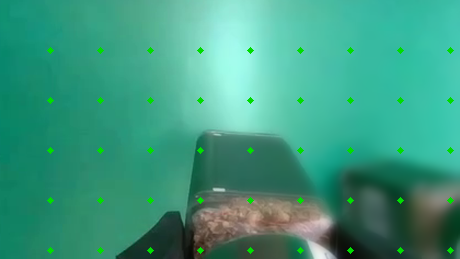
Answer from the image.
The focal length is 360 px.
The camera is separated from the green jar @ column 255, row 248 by eight centimetres.
